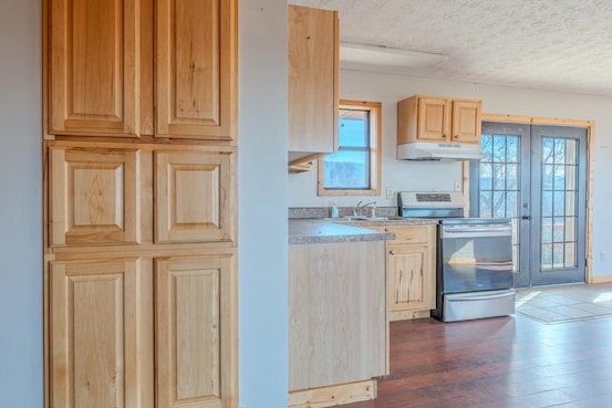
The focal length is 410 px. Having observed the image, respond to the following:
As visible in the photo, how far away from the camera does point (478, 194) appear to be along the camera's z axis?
4.80 meters

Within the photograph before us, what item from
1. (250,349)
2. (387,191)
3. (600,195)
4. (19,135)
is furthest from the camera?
(600,195)

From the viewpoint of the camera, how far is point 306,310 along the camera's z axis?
6.92ft

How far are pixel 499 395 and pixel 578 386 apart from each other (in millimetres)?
522

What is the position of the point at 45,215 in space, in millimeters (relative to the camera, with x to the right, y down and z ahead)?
(-1026, 44, 1606)

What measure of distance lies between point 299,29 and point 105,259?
1452 mm

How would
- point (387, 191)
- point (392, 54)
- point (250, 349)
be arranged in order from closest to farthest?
1. point (250, 349)
2. point (392, 54)
3. point (387, 191)

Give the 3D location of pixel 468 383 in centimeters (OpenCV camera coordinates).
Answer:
(99, 109, 250)

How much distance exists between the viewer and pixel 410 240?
375cm

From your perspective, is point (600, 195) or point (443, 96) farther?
point (600, 195)

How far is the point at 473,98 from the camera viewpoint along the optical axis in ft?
15.7

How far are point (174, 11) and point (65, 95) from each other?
1.82 feet

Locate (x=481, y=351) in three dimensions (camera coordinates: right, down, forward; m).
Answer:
(1.30, 1.08, 3.03)

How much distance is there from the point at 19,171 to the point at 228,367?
117 cm

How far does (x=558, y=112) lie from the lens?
16.9ft

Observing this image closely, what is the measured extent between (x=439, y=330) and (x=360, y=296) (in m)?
1.67

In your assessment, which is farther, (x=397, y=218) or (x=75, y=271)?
(x=397, y=218)

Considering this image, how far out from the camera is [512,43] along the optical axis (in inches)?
139

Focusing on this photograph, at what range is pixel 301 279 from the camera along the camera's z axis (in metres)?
2.09

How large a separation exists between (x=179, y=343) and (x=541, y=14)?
3210 millimetres

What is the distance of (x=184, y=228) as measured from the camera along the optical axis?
1740 mm

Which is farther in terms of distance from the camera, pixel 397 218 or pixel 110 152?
pixel 397 218

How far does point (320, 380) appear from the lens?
85.3 inches
